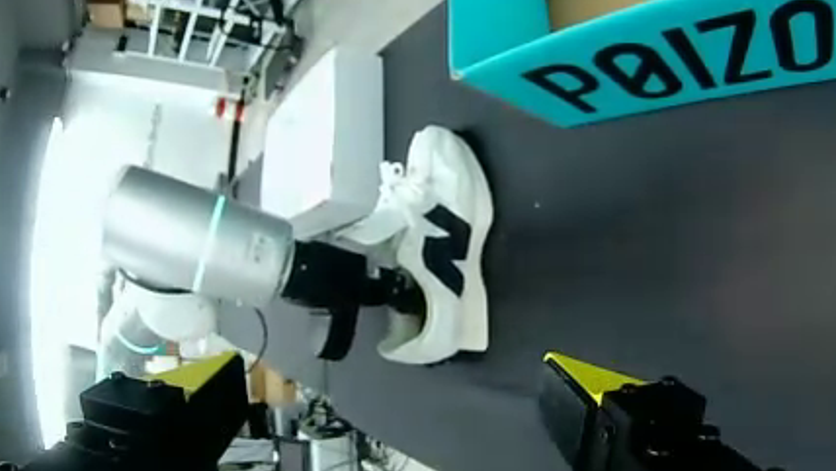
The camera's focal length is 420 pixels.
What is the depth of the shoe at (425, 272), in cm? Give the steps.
Physical size ~ 27.9 cm
Edges: (425, 129), (425, 362)
Size in pixels = 362 - 129 = 233 px
Depth = focal length * physical size / size in pixels = 420 * 27.9 / 233 = 50.3 cm
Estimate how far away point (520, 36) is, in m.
0.378
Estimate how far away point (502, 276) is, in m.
0.458
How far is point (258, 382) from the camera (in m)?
2.707
